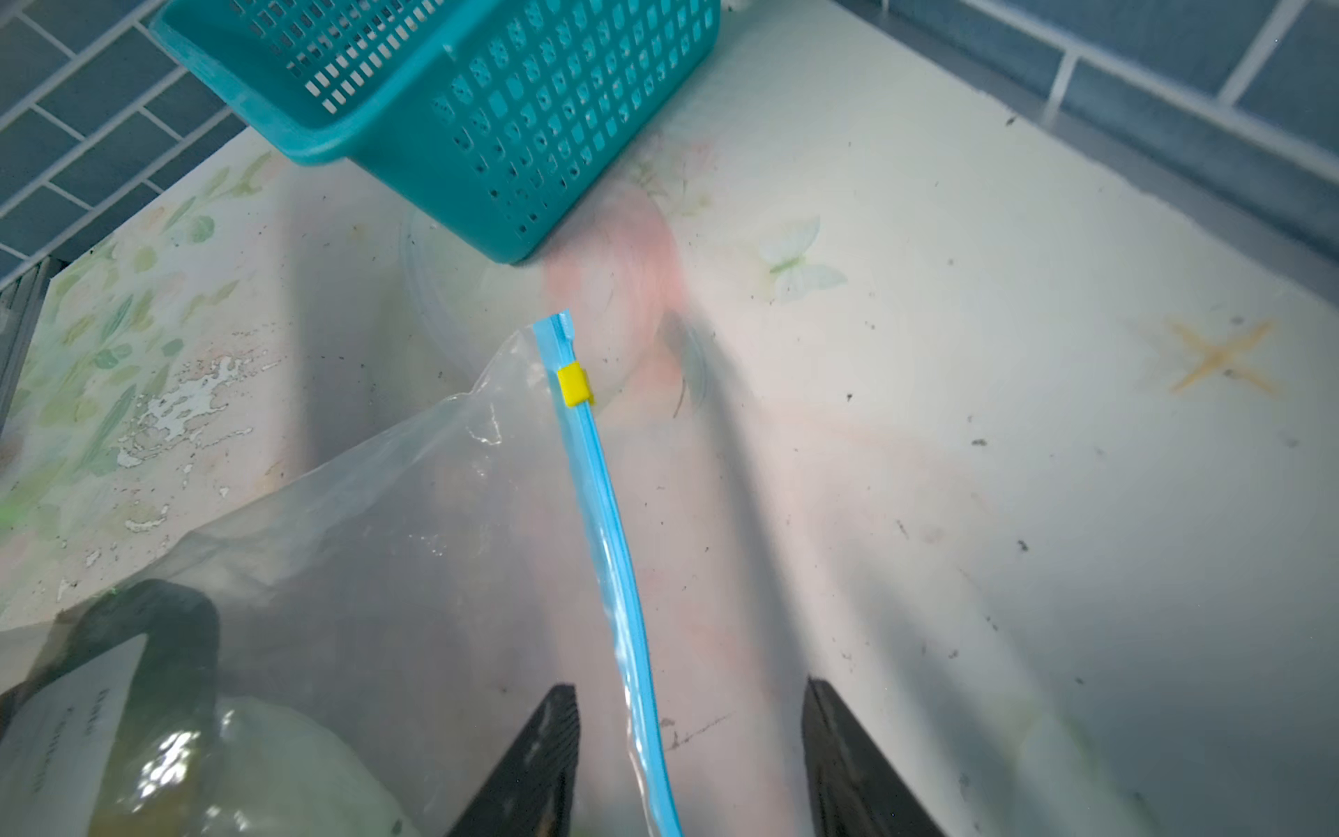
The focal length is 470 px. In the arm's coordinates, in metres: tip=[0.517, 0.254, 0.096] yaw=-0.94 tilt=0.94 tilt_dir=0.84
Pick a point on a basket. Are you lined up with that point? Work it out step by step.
Basket: pixel (485, 102)
Going straight down, the gripper lands at: (735, 695)
Gap right in the image: about -0.080 m
Gap up in the image: about 0.209 m
Image right, in the arm's axes = (cos(yaw), sin(yaw)) = (cos(-0.94), sin(-0.94)) = (0.590, -0.808)
Image up, in the arm's axes = (-sin(yaw), cos(yaw)) = (0.808, 0.590)
Move = gap right * image right + gap up * image up = -0.080 * (0.590, -0.808) + 0.209 * (0.808, 0.590) = (0.122, 0.188) m
New position = tip + move = (0.517, 0.254) + (0.122, 0.188) = (0.639, 0.442) m
Length of the move = sqrt(0.122^2 + 0.188^2) = 0.224 m
Lined up (within 0.02 m)? 0.224 >= 0.02, so no
